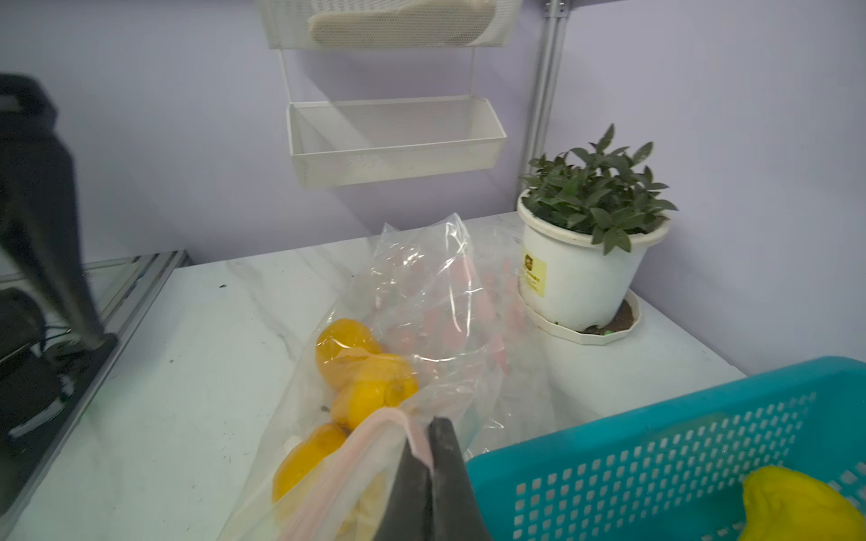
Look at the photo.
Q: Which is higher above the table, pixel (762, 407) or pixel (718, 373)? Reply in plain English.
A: Of pixel (762, 407) and pixel (718, 373), pixel (762, 407) is higher.
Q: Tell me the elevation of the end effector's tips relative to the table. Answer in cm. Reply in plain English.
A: To bring its tips level with the table, the hand must descend 20.0 centimetres.
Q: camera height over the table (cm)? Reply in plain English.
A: The lens's height over the table is 29.5 centimetres.
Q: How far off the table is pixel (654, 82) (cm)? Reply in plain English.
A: Relative to the table, the height of pixel (654, 82) is 25.7 centimetres.
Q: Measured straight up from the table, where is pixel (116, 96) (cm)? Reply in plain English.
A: Measured up from the table, pixel (116, 96) is at 24.6 centimetres.
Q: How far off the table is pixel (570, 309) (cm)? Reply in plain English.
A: Measured up from the table, pixel (570, 309) is at 4.0 centimetres.
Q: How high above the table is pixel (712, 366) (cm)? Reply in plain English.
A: Relative to the table, the height of pixel (712, 366) is 0.0 centimetres.
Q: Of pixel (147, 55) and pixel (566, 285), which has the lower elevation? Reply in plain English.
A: Of pixel (147, 55) and pixel (566, 285), pixel (566, 285) is lower.
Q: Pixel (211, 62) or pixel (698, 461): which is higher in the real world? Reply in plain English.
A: Of pixel (211, 62) and pixel (698, 461), pixel (211, 62) is higher.
